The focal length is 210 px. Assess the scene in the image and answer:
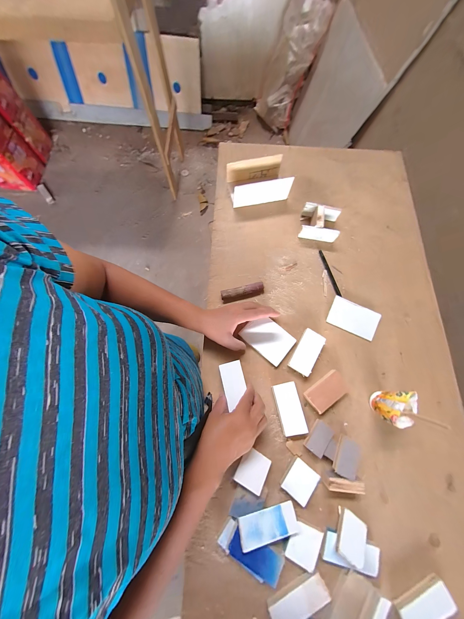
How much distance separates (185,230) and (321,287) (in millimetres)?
1162

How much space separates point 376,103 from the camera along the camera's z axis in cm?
93.7

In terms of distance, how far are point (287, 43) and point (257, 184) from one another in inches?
61.66

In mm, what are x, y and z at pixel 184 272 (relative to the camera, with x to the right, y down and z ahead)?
(-286, -222, 1263)

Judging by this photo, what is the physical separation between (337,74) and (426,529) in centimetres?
190.4

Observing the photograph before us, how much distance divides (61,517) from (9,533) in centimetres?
2.8

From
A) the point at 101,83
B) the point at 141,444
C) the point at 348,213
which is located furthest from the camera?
the point at 101,83

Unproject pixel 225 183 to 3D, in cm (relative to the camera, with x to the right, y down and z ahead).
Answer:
(-1.7, -33.3, 55.2)

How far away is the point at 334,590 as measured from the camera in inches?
12.96

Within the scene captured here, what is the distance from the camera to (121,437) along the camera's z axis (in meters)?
0.191

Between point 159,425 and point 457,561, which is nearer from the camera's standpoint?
point 159,425

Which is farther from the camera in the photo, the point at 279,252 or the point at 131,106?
the point at 131,106

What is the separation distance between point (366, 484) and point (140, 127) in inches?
90.54

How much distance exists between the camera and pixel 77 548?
5.78 inches

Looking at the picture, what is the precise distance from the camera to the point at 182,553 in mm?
265

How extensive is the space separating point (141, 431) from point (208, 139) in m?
2.027

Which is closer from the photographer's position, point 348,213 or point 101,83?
point 348,213

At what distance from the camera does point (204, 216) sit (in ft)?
4.746

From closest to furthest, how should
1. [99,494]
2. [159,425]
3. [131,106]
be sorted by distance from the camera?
[99,494] → [159,425] → [131,106]

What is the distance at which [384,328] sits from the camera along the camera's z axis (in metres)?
0.459

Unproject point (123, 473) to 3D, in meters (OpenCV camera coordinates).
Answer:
(-0.095, 0.144, 0.184)

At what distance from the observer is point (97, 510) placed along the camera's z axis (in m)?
0.161

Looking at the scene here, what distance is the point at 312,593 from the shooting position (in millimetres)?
325
